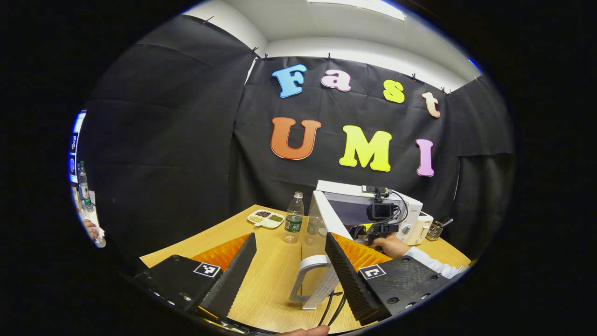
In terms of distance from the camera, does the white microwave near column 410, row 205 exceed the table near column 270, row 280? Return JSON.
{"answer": true}
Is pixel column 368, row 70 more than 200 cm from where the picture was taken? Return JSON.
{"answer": false}
